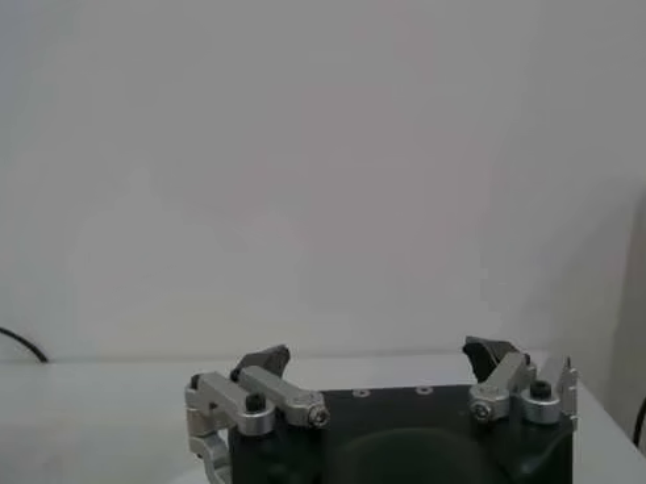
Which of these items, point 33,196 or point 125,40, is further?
point 33,196

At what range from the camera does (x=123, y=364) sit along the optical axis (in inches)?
24.55

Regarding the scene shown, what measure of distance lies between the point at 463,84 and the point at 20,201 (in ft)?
1.951

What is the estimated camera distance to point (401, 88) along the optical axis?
1.680 feet

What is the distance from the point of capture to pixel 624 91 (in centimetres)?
47.6

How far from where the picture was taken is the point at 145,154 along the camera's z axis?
57.3 cm

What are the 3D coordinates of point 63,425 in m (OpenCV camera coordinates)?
(-0.281, 0.199, 0.485)

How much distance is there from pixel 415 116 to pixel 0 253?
0.591m

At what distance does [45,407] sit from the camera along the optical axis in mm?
528

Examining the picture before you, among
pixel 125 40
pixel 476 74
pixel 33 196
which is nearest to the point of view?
pixel 476 74

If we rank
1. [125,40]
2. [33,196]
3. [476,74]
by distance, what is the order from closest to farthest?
[476,74] < [125,40] < [33,196]

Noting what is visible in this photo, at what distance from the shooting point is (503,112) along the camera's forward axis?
0.501 metres

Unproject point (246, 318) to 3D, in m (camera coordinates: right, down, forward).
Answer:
(-0.103, 0.106, 0.602)

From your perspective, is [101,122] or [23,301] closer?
[101,122]

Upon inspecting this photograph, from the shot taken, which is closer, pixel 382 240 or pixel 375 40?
pixel 375 40

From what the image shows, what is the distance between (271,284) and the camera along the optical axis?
0.588 meters

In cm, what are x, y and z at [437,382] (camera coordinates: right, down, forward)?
(13.5, 16.4, 49.7)

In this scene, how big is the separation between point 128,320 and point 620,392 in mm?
671

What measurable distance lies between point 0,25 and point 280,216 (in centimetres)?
41.1

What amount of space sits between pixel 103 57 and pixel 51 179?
174 millimetres

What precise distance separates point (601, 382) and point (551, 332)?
98 millimetres

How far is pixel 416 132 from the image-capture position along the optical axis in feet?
1.706

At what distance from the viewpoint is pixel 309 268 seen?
57.6 cm
